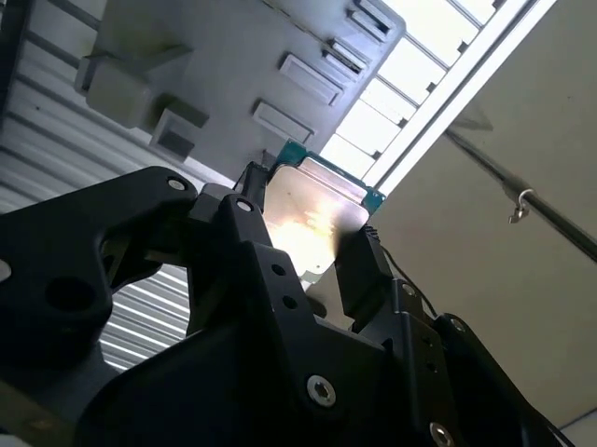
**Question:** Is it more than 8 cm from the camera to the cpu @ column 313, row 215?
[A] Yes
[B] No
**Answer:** [A] Yes

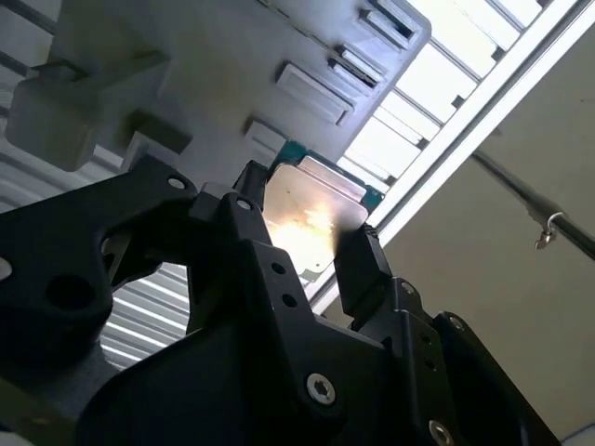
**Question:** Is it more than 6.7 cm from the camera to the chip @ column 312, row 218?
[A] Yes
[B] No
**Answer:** [A] Yes

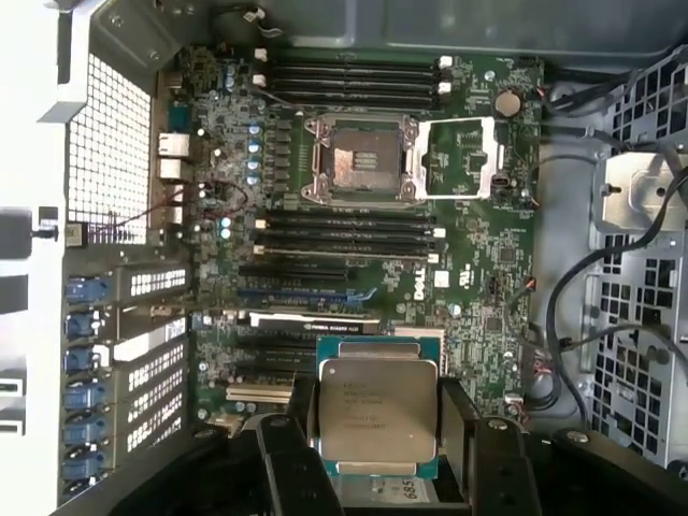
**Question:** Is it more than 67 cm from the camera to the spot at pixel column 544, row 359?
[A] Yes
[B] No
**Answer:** [B] No

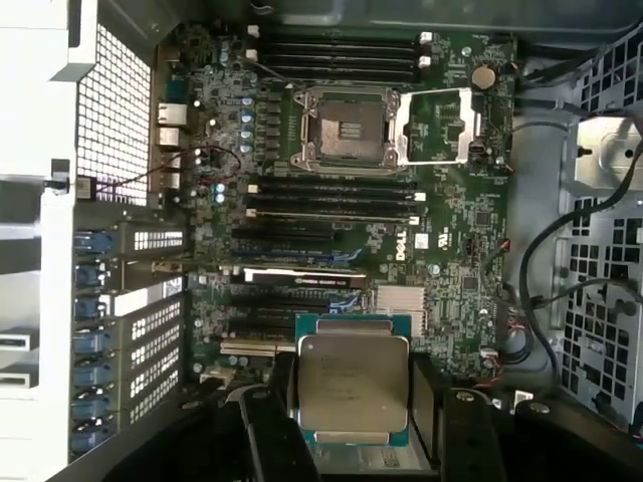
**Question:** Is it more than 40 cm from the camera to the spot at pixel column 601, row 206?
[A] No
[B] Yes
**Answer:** [A] No

